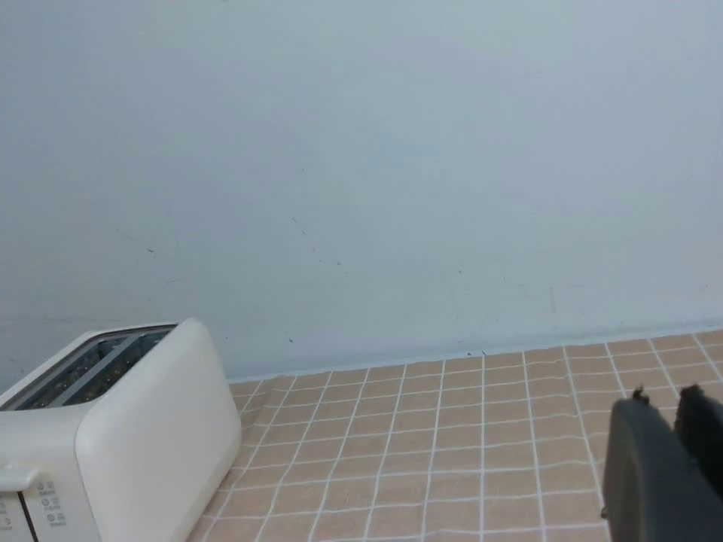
Question: Compute the depth of the bread machine seen at 102,444 in camera coordinates. I need it in cm. Round it.
Answer: 48 centimeters.

Question: does the camera sit more than 100 centimeters from the surface at 671,363
(Y/N)
Answer: N.

Question: What's the as-the-crow-flies distance from the surface at 129,343 to the bread machine seen at 102,444? I need it in cm. Round it.
Answer: 15 centimeters.

Question: Estimate the distance between the camera and the surface at 123,58. I need it in cm. Round it.
Answer: 80 centimeters.

Question: How far away does the surface at 129,343 sit from the point where this was shot? I need it in cm. Round it.
Answer: 62 centimeters.

